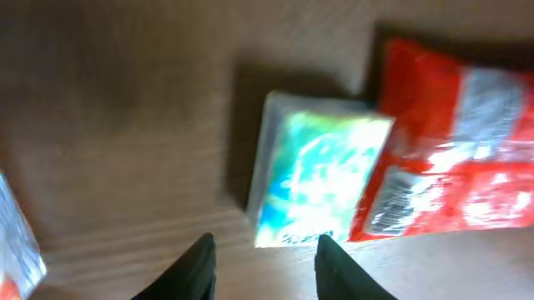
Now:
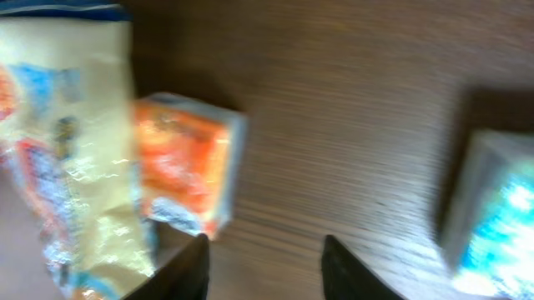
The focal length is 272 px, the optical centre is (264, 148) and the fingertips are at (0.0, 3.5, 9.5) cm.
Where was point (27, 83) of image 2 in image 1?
out of view
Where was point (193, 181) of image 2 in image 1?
out of view
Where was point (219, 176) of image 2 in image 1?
out of view
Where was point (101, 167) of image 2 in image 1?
out of view
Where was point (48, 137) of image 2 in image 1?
out of view
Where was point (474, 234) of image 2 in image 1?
[269, 192]
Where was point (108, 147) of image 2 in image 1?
out of view
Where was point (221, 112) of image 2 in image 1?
out of view
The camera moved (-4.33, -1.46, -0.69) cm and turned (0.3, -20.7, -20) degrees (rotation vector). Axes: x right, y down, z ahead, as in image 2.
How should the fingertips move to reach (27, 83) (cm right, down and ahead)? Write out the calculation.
Match in image 1: out of view, so can't triangulate
Estimated depth ≈ 13.3 cm
Right of the camera = (x - centre x) × depth / focal length = (27 - 264) × 13.3 / 272 = -11.6 cm
Down from the camera = (y - centre y) × depth / focal length = (83 - 148) × 13.3 / 272 = -3.2 cm
Offset = (right, down, depth) - fingertips = (-11.6, -3.2, 13.3) - (0.0, 3.5, 9.5) = (-11.6, -6.7, 3.8) cm
Between the fingers? no
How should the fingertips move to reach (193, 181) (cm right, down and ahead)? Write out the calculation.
Match in image 1: out of view, so can't triangulate
Estimated depth ≈ 13.9 cm
Right of the camera = (x - centre x) × depth / focal length = (193 - 264) × 13.9 / 272 = -3.6 cm
Down from the camera = (y - centre y) × depth / focal length = (181 - 148) × 13.9 / 272 = 1.7 cm
Offset = (right, down, depth) - fingertips = (-3.6, 1.7, 13.9) - (0.0, 3.5, 9.5) = (-3.6, -1.8, 4.4) cm
Between the fingers? no
